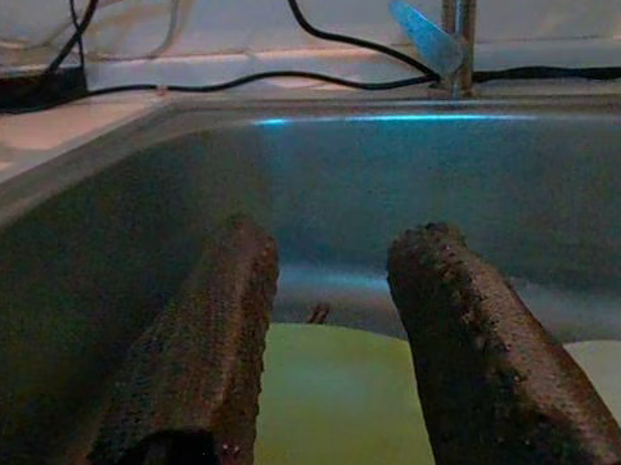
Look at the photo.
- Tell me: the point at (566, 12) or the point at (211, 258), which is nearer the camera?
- the point at (211, 258)
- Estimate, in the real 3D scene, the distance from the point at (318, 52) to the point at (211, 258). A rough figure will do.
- about 44 centimeters
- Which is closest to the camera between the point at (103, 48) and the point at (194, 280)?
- the point at (194, 280)
